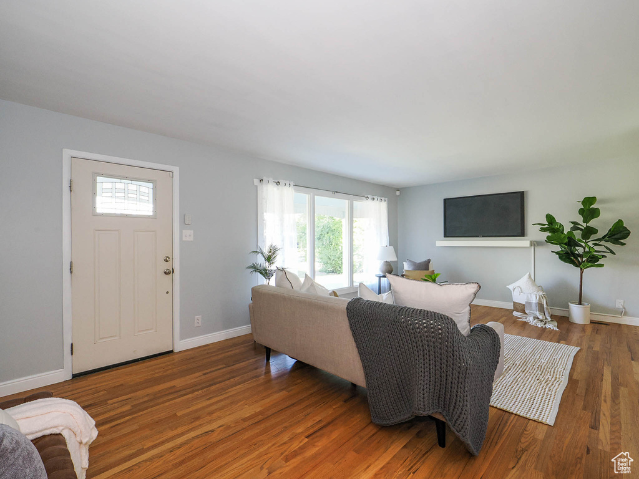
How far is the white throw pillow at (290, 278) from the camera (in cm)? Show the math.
Edge pixels: (275, 276), (302, 281)
True size ≈ 27.5 cm
Size in pixels = √((302 − 275)² + (281 − 276)²) = 27 px
Focal length ≈ 320 px
Depth = focal length × true size ÷ size in pixels = 320 × 27.5 ÷ 27 = 325.9 cm
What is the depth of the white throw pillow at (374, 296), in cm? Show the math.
Edge pixels: (358, 289), (393, 299)
True size ≈ 28.4 cm
Size in pixels = √((393 − 358)² + (299 − 289)²) = 36 px
Depth = focal length × true size ÷ size in pixels = 320 × 28.4 ÷ 36 = 252.4 cm
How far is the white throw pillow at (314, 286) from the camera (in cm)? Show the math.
Edge pixels: (302, 282), (330, 292)
True size ≈ 27.7 cm
Size in pixels = √((330 − 302)² + (292 − 282)²) = 30 px
Depth = focal length × true size ÷ size in pixels = 320 × 27.7 ÷ 30 = 295.5 cm
